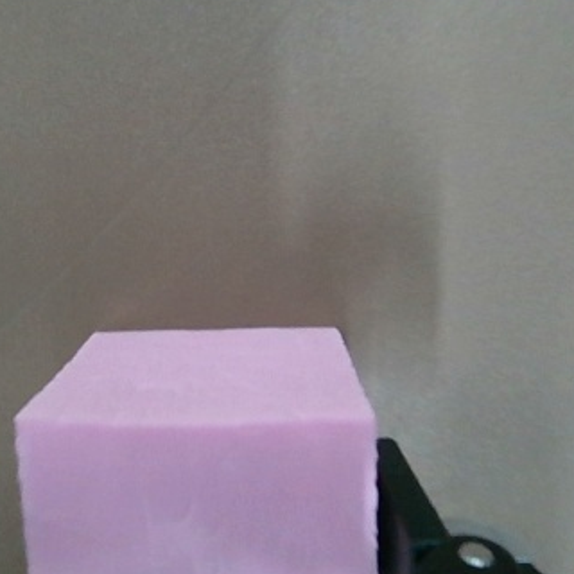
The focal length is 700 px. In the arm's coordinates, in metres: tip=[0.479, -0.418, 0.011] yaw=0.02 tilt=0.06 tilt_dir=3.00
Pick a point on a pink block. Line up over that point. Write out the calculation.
Pink block: at (198, 465)
Going straight down, the gripper lands at: (154, 476)
Error right in the picture ≈ 0.013 m
Error up in the picture ≈ 0.023 m
Picture right, in the arm's axes = (cos(yaw), sin(yaw)) = (cos(0.02), sin(0.02)) = (1.000, 0.020)
Picture up, in the arm's axes = (-sin(yaw), cos(yaw)) = (-0.020, 1.000)
Move = error right × picture right + error up × picture up = 0.013 × (1.000, 0.020) + 0.023 × (-0.020, 1.000) = (0.013, 0.023) m
New position = tip + move = (0.479, -0.418) + (0.013, 0.023) = (0.492, -0.395) m
Distance to move = √(0.013² + 0.023²) = 0.026 m
Lined up before moving (within 0.02 m)? 0.026 ≥ 0.02, so no
